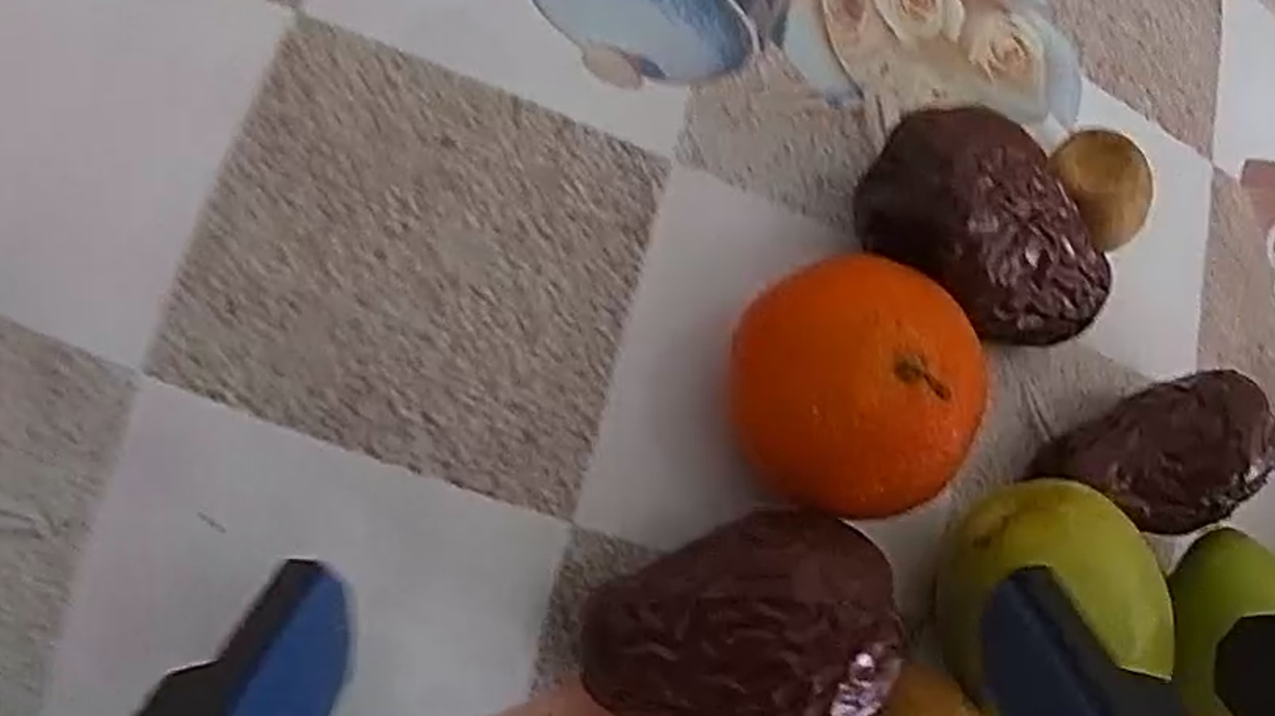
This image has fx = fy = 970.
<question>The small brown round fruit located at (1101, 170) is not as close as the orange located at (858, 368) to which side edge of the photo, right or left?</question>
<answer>left</answer>
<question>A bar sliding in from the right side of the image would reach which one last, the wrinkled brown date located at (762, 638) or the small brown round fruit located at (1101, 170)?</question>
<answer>the wrinkled brown date</answer>
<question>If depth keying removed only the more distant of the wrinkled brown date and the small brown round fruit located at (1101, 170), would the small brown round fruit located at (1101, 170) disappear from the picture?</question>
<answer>yes</answer>
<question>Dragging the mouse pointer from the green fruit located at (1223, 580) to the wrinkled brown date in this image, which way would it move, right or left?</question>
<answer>left</answer>
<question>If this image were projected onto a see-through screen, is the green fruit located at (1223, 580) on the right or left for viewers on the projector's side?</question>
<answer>right</answer>
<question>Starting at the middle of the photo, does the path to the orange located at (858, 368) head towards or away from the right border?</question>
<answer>towards</answer>
